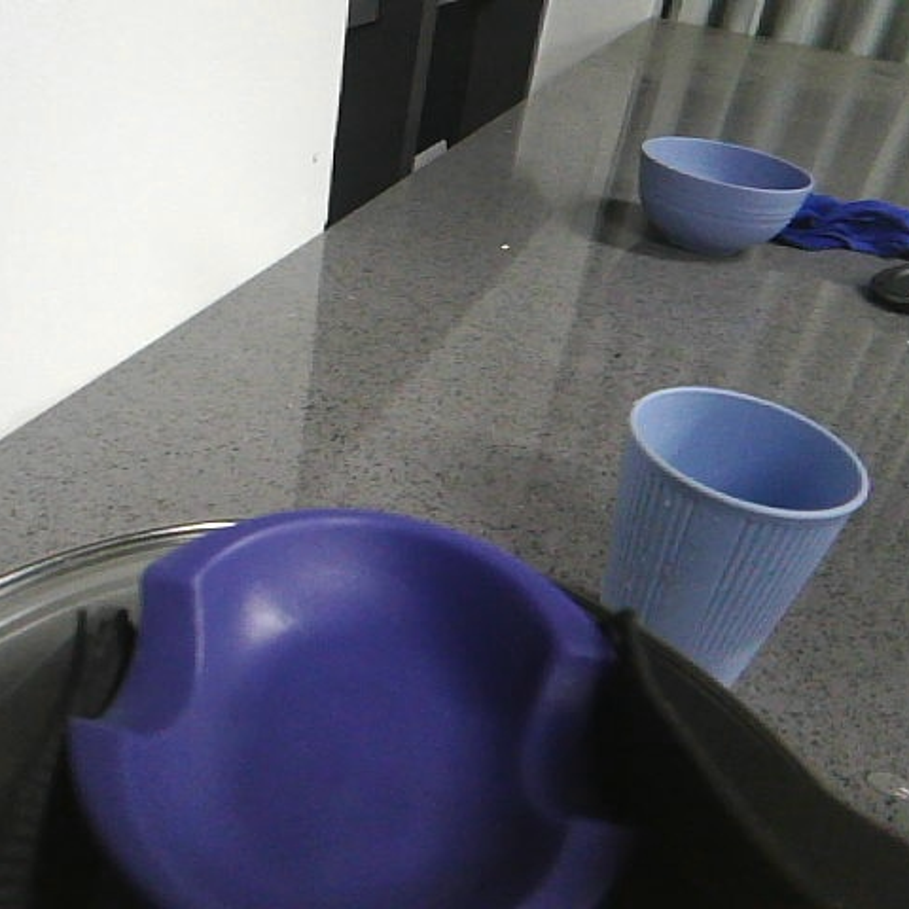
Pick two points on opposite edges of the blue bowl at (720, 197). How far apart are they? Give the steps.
Real size ≈ 12.4 cm
Edges: (641, 179), (792, 217)
Size in pixels = √((792 − 641)² + (217 − 179)²) = 156 px
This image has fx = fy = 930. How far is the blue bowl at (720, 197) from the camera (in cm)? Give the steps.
Depth = focal length × real size ÷ size in pixels = 930 × 12.4 ÷ 156 = 73.9 cm
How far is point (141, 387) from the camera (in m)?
0.513
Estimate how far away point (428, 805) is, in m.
0.092
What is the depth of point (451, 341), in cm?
61.2
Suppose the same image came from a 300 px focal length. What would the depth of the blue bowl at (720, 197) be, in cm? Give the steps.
Depth = focal length × real size ÷ size in pixels = 300 × 12.4 ÷ 156 = 23.8 cm
